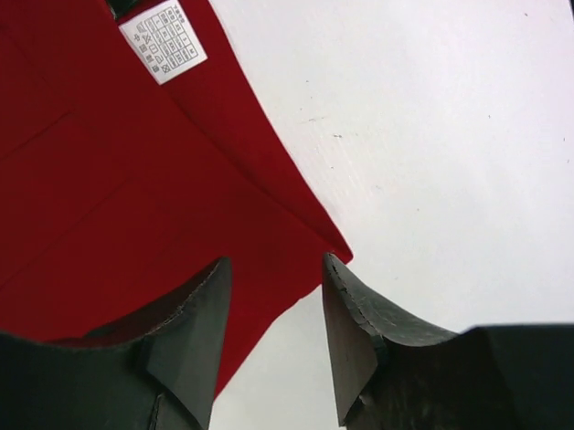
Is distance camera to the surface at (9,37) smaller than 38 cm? Yes
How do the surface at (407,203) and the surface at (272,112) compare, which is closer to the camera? surface at (272,112)
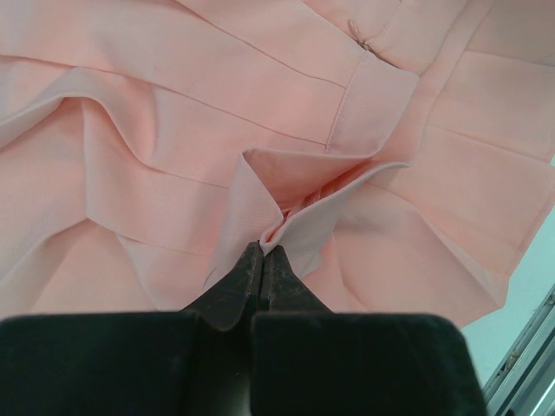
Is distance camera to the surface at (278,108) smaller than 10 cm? No
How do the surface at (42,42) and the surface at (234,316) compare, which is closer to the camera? surface at (234,316)
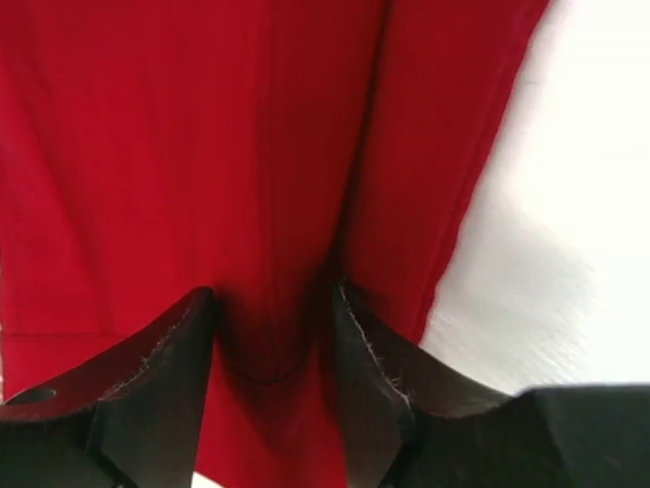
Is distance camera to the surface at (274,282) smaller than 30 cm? Yes
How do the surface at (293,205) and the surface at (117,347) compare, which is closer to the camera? surface at (117,347)
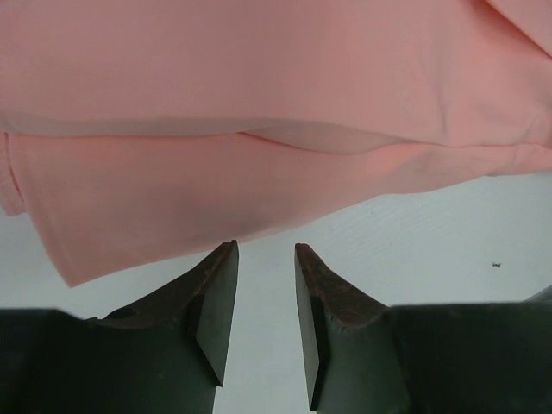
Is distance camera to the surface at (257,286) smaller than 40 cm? Yes
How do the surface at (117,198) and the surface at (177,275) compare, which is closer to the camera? surface at (117,198)
